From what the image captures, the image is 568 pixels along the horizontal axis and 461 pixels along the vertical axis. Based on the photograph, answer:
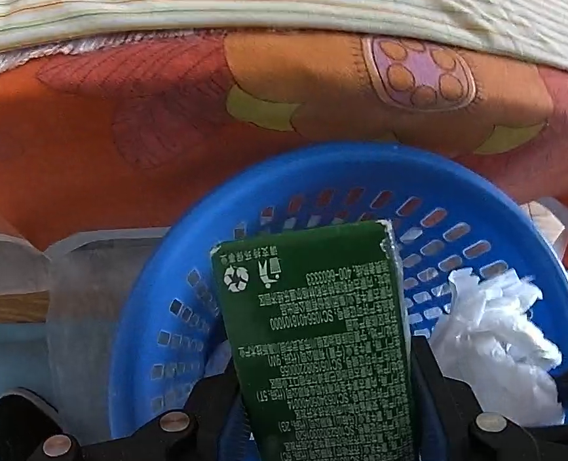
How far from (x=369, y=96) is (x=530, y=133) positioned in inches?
4.02

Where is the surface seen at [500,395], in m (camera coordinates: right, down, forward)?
(0.081, 0.063, 0.128)

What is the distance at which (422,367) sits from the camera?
9.5 centimetres

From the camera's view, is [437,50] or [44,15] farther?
[437,50]

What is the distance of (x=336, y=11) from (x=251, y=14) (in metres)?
0.04

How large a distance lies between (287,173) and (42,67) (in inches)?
4.63

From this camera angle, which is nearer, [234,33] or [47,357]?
[234,33]

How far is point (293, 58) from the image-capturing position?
0.14m

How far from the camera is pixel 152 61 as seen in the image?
13.4cm

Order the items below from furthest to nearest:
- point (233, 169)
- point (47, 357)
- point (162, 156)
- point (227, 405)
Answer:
point (47, 357)
point (233, 169)
point (162, 156)
point (227, 405)

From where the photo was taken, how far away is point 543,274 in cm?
19.6

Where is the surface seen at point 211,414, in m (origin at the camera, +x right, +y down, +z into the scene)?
(-0.017, 0.040, 0.082)

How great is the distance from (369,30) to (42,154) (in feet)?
0.51

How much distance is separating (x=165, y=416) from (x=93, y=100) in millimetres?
116

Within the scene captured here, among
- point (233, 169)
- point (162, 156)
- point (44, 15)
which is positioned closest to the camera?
point (44, 15)

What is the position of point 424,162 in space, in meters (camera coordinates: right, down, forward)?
(0.070, -0.035, 0.194)

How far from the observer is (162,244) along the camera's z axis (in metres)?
0.17

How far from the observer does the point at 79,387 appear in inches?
14.16

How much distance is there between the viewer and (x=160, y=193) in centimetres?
22.5

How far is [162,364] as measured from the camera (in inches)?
7.53

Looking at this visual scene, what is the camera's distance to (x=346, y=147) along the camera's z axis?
0.19 metres

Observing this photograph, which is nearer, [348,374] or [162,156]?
[348,374]
